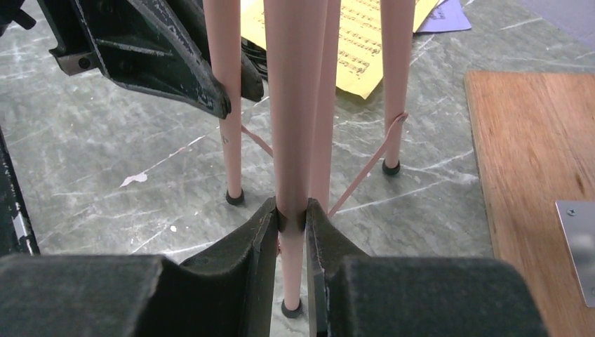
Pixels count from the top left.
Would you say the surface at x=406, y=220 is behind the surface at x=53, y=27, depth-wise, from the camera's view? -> yes
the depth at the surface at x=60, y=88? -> 42.5 centimeters
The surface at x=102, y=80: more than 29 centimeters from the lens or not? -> yes
